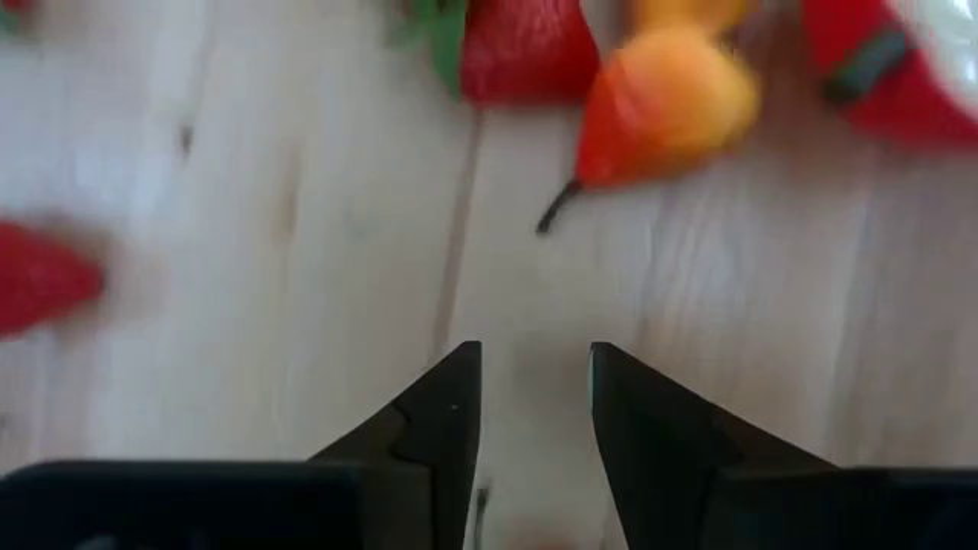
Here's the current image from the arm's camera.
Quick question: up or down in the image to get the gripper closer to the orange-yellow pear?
Up
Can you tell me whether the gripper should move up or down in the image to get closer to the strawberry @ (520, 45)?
Up
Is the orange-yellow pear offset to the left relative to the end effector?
No
